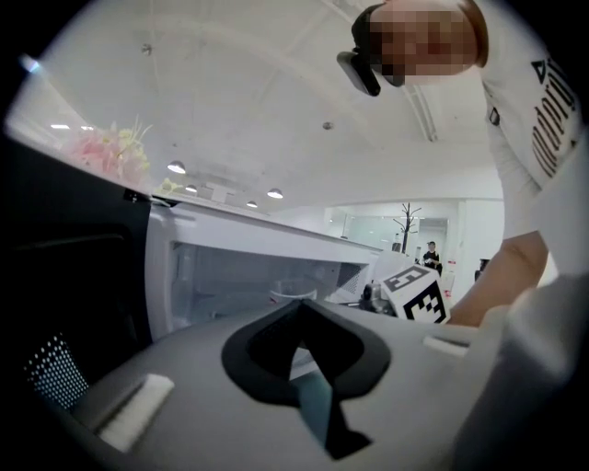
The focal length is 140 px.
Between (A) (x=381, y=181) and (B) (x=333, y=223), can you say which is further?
(B) (x=333, y=223)

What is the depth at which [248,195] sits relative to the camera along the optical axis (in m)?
6.796

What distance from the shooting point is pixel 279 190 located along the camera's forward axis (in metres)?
4.544

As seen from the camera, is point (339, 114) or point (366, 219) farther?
point (366, 219)

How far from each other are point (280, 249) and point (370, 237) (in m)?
5.151

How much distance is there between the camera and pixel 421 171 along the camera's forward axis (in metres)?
2.079

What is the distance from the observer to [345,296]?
0.263 metres

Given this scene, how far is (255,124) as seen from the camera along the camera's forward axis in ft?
9.568

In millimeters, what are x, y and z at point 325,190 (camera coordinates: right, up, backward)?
(882, 1318, -4204)

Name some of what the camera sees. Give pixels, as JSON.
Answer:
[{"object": "cup", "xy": [294, 293]}]

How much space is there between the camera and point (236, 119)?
8.890 feet

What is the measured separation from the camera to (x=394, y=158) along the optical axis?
2539 mm

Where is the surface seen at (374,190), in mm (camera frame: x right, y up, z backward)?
(1802, 984, -2938)

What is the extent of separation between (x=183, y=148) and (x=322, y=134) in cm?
461.0

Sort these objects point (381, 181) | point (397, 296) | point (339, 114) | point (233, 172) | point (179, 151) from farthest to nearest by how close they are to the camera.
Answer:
point (233, 172)
point (179, 151)
point (381, 181)
point (339, 114)
point (397, 296)

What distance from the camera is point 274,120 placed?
2722mm

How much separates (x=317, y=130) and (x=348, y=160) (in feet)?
4.135

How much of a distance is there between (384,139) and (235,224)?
12.755 ft
